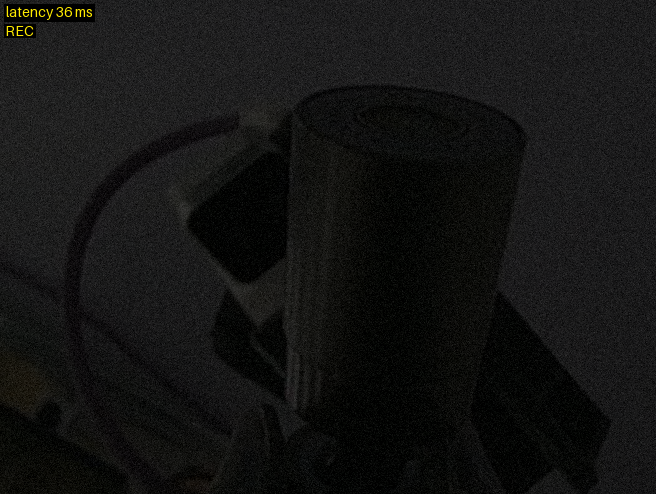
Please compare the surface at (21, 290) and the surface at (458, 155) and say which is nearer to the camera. surface at (458, 155)
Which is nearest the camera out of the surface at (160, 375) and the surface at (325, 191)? surface at (325, 191)
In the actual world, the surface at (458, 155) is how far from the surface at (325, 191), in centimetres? 1.5
